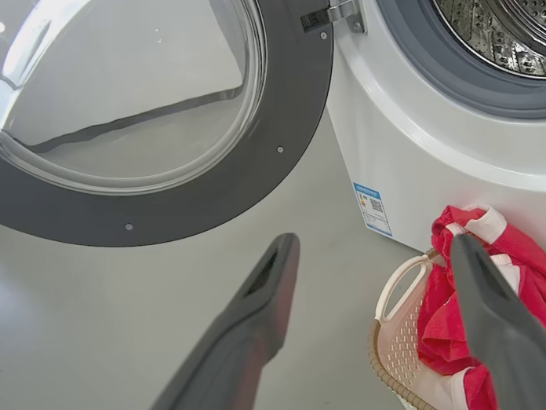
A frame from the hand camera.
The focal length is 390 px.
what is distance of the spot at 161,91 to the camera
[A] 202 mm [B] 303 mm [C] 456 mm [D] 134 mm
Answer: [C] 456 mm
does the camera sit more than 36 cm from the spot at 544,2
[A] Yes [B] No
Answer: [A] Yes
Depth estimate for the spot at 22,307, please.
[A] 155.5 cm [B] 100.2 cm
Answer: [B] 100.2 cm
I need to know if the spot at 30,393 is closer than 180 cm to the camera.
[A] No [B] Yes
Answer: [B] Yes
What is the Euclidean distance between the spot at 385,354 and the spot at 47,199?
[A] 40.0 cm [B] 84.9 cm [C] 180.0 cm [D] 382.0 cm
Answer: [A] 40.0 cm
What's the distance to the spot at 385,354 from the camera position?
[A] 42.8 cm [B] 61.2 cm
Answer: [A] 42.8 cm
